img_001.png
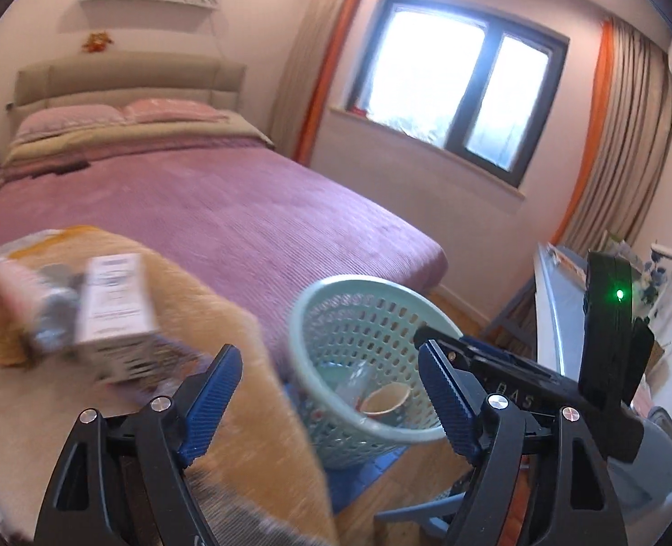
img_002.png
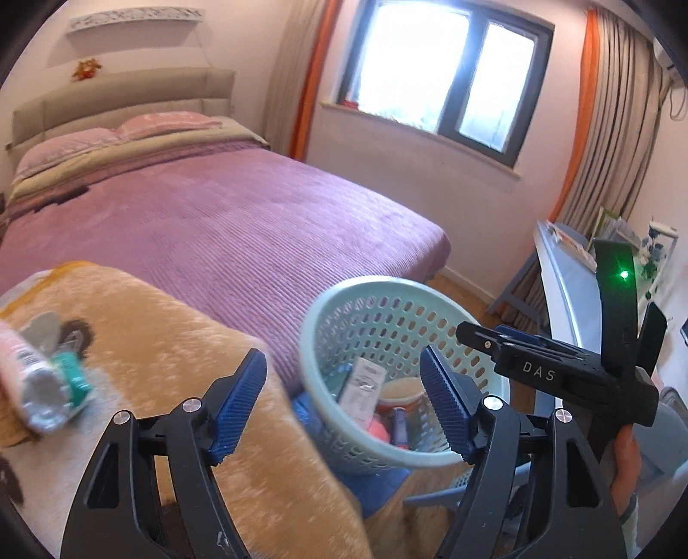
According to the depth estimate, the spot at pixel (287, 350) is 0.451 m from the camera.
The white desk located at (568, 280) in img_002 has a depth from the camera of 0.574 m.
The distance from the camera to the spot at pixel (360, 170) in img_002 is 1.968 m.
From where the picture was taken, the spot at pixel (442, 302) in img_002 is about 0.380 m away.
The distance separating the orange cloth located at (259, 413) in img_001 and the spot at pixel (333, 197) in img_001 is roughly 1.176 m.
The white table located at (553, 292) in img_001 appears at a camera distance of 0.670 m.
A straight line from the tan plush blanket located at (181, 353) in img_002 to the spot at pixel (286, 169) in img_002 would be 1.314 m long.
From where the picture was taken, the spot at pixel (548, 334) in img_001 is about 0.529 m away.
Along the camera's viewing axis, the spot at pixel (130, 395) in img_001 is 0.145 m out.
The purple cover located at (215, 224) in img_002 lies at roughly 0.712 m from the camera.
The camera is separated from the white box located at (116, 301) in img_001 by 0.149 m.
